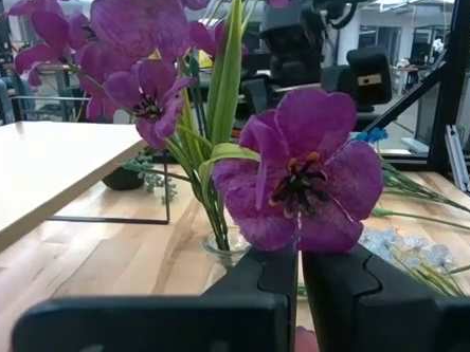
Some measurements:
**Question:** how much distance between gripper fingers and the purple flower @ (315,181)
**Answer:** About 33 millimeters.

